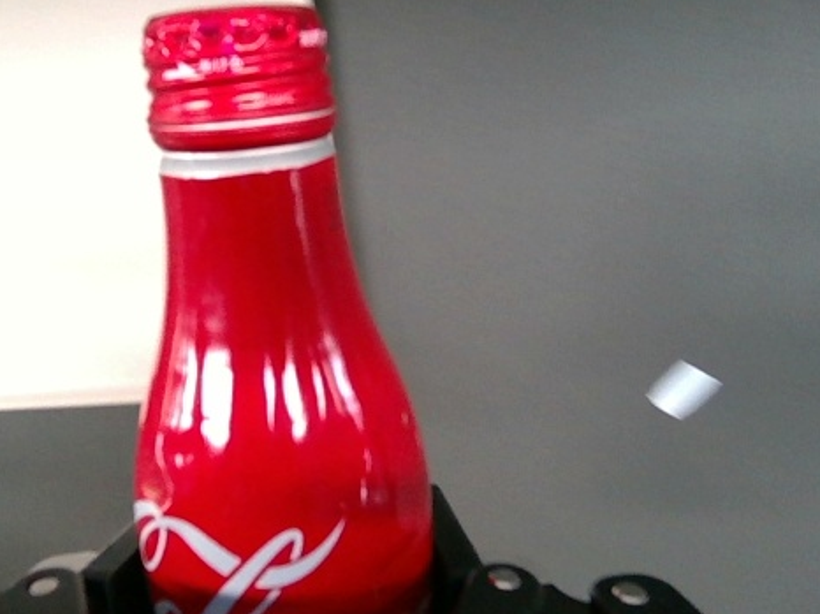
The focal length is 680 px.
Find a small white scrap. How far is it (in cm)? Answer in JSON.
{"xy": [680, 393], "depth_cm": 36.4}
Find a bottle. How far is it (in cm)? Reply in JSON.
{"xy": [285, 498], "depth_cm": 9.5}
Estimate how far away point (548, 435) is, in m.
0.38
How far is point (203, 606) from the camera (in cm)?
10.0
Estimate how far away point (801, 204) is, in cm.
33.1
